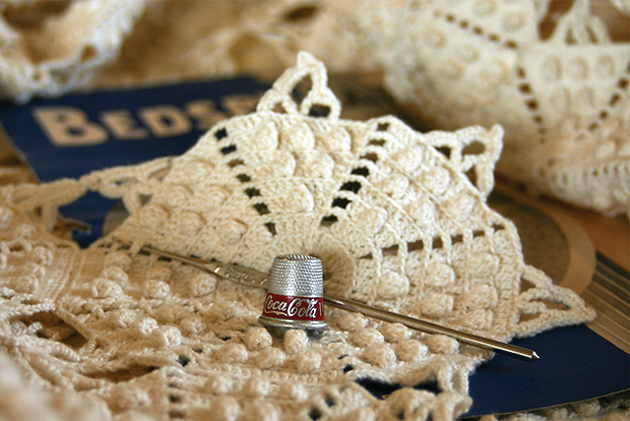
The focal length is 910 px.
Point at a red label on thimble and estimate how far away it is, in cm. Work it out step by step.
Pixel: (293, 307)
Opposite edges: (264, 306), (323, 310)
Size in the image = √((323 - 264)² + (310 - 306)²) = 59 px
Physical size ≈ 1.7 cm
Distance = focal length · physical size / size in the image = 910 · 1.7 / 59 = 26.2 cm
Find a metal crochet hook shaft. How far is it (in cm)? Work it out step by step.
Pixel: (346, 305)
Opposite edges: (118, 240), (537, 358)
Size in the image = √((537 - 118)² + (358 - 240)²) = 435 px
Physical size ≈ 13.3 cm
Distance = focal length · physical size / size in the image = 910 · 13.3 / 435 = 27.8 cm
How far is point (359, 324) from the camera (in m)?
0.27
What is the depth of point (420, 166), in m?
0.30
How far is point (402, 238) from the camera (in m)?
0.29
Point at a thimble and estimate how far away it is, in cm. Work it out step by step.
Pixel: (294, 294)
Opposite edges: (291, 328), (298, 255)
Size in the image = √((298 - 291)² + (328 - 255)²) = 73 px
Physical size ≈ 2.1 cm
Distance = focal length · physical size / size in the image = 910 · 2.1 / 73 = 26.2 cm
